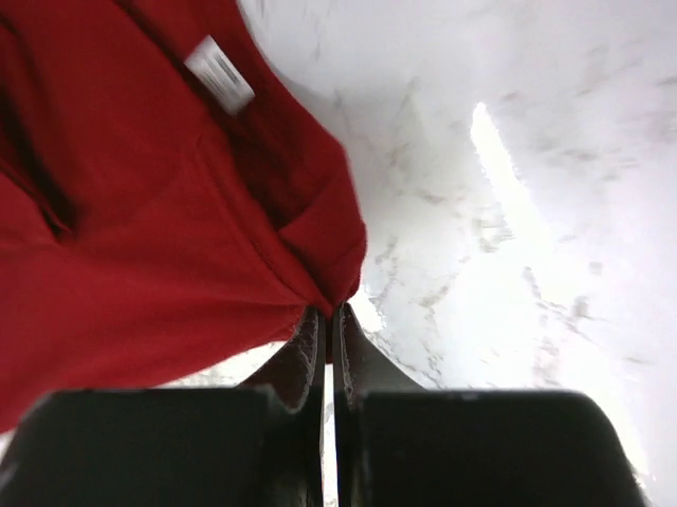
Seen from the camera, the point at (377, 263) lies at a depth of 204 millimeters.
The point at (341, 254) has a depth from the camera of 177 millimeters.
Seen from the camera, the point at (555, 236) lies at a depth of 180 millimeters.
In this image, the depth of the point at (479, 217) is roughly 184 millimeters.
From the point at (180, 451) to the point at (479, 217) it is 174 millimeters.
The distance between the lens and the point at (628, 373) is 200 millimeters.
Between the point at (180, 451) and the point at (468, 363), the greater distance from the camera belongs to the point at (468, 363).
